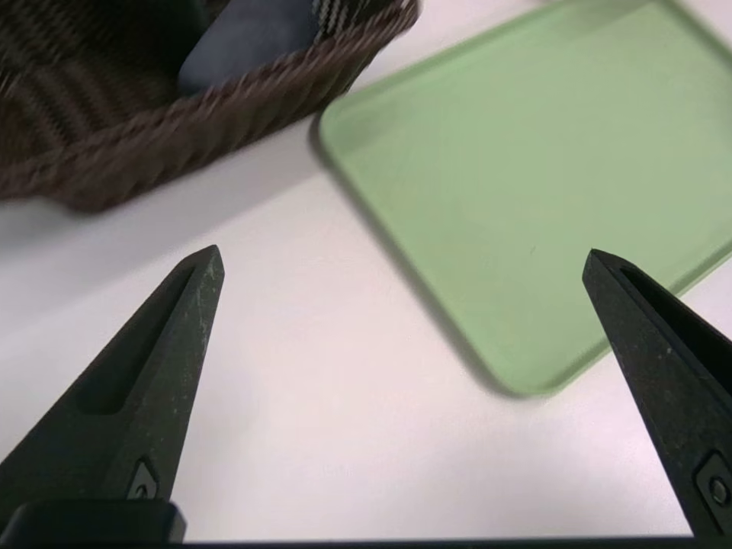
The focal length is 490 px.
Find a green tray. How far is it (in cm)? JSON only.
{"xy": [583, 134], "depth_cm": 40.9}
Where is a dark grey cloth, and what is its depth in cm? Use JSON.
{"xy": [261, 29], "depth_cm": 35.3}
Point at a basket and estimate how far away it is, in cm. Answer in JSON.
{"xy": [30, 97], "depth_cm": 36.1}
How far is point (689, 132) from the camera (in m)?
0.420
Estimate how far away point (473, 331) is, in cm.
33.7
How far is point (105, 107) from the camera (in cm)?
36.5
